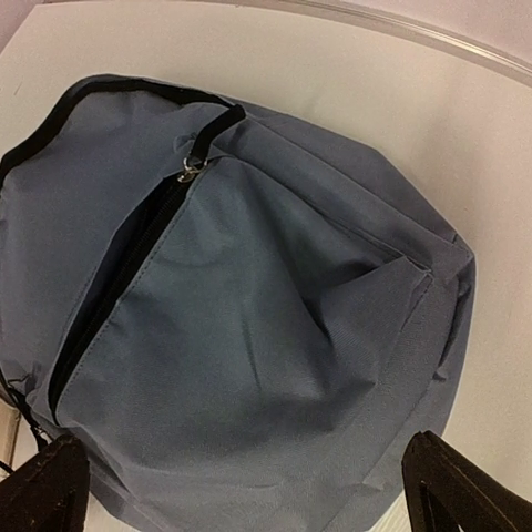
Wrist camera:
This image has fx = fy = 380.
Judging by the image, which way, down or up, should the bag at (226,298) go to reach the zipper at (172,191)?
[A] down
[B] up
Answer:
[B]
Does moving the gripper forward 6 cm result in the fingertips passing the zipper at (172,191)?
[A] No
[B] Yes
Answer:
[A]
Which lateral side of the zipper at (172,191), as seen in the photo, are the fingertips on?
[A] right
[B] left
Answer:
[A]
